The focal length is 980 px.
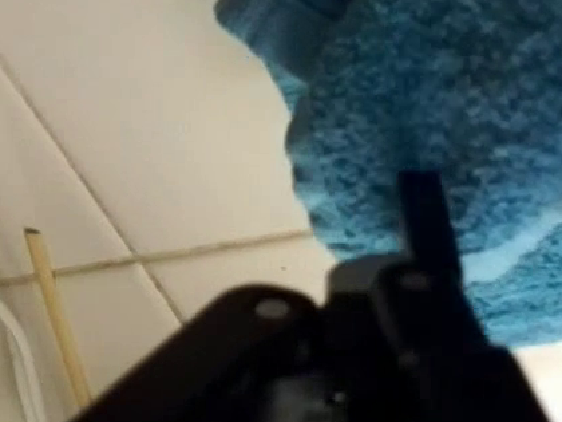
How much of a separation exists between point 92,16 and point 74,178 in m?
0.055

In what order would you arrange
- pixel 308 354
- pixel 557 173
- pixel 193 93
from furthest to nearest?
pixel 193 93 → pixel 557 173 → pixel 308 354

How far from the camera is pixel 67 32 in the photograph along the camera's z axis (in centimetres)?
23.6

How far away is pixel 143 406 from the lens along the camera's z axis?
0.344 ft

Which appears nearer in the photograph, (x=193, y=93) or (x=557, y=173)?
(x=557, y=173)

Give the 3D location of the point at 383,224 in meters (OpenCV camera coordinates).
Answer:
(0.018, 0.002, 0.173)

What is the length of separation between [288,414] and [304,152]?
0.063 m

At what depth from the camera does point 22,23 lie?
239mm

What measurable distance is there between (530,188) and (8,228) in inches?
7.11

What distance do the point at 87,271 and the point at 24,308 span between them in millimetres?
36

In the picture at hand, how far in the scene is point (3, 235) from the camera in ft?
0.977

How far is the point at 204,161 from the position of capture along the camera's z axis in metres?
0.248

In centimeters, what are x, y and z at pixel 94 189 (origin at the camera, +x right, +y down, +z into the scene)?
(-5.0, -0.6, 27.0)

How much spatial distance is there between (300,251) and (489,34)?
11.4 cm

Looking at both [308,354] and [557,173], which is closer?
[308,354]

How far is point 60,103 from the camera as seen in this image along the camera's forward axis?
253 mm

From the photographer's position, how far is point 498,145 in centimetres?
15.8

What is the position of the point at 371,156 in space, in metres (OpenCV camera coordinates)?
(0.015, -0.009, 0.167)

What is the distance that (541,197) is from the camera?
16.3cm

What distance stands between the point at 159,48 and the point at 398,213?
8.5cm

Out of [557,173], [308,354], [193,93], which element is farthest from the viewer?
[193,93]

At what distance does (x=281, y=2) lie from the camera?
180 mm
